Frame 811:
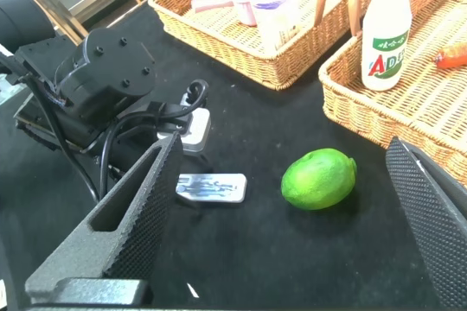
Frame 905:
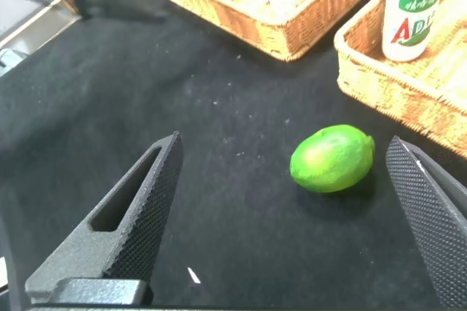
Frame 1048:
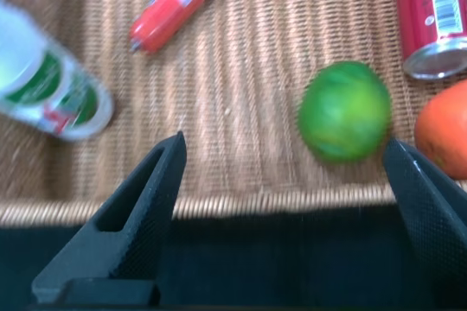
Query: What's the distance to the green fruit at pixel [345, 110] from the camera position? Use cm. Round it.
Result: About 19 cm
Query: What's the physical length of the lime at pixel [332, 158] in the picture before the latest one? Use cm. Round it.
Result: About 9 cm
